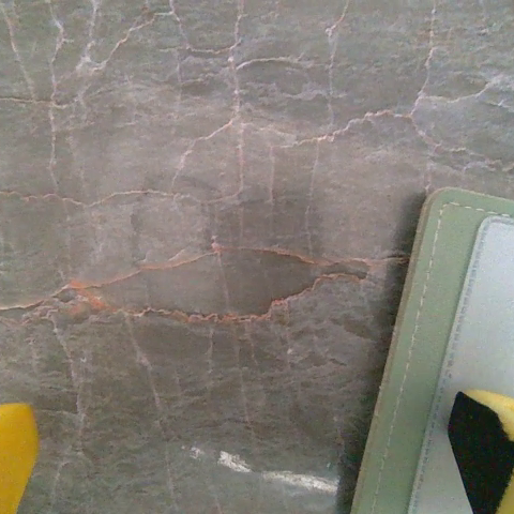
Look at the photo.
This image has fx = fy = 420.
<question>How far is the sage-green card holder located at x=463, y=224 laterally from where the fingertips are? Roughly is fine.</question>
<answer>0.05 m to the right</answer>
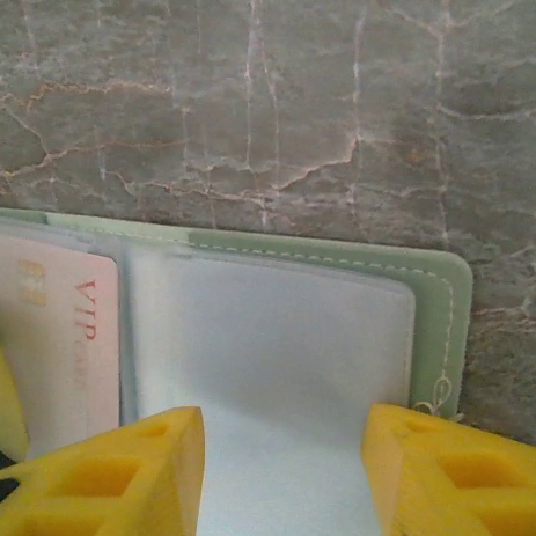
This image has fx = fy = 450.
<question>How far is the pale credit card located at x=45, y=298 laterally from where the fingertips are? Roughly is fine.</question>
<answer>0.06 m to the left</answer>
